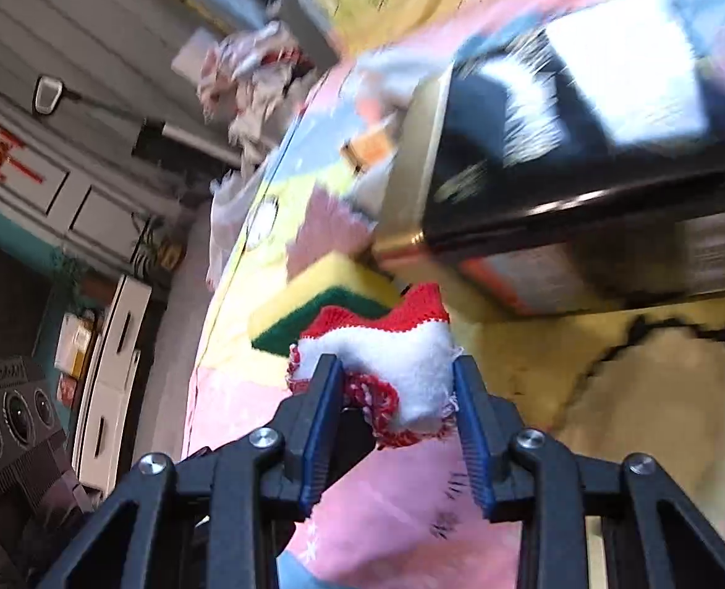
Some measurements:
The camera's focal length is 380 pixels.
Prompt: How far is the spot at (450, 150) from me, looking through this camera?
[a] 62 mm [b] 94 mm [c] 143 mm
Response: c

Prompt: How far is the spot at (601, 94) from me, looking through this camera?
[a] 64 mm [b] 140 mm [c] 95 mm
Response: c

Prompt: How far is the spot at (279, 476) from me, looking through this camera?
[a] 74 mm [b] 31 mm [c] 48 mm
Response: a

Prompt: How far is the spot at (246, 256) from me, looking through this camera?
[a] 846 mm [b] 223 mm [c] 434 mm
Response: c

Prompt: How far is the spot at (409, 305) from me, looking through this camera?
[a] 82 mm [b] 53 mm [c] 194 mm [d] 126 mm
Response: d

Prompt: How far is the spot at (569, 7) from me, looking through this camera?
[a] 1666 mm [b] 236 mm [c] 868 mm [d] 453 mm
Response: b

